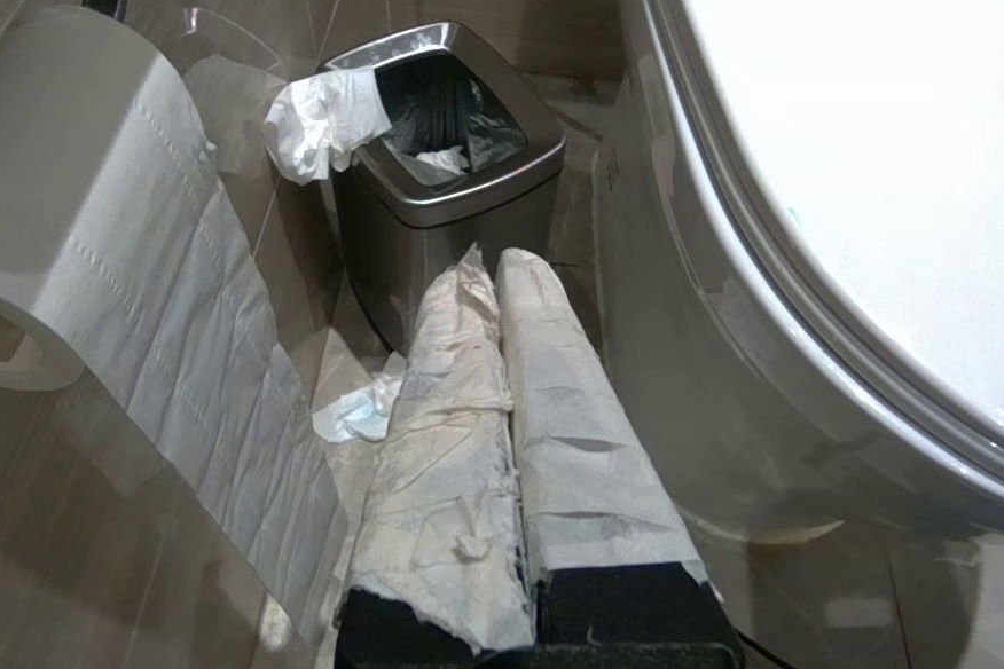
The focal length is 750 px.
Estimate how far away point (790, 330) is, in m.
0.404
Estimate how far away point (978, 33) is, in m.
0.462
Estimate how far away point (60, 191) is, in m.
0.209
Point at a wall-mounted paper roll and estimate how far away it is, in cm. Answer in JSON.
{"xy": [60, 219], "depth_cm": 20.6}
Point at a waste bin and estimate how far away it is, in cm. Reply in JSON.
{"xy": [422, 211], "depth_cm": 65.5}
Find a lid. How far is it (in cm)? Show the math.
Location: (442, 47)
Edge pixels: (359, 149), (532, 91)
Size in pixels = √((532 − 359)² + (149 − 91)²) = 182 px
Physical size ≈ 18.1 cm
Distance from the camera = focal length × physical size / size in pixels = 750 × 18.1 / 182 = 74.6 cm
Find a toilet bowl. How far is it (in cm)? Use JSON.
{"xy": [875, 165], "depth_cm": 41.4}
